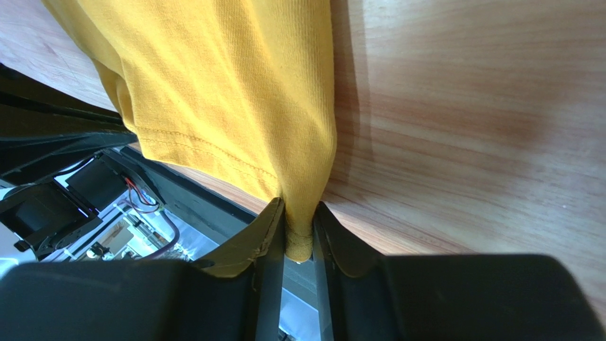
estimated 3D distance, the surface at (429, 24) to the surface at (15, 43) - 44.3 cm
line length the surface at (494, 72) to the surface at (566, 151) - 2.4 cm
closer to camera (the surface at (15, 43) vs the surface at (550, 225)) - the surface at (550, 225)
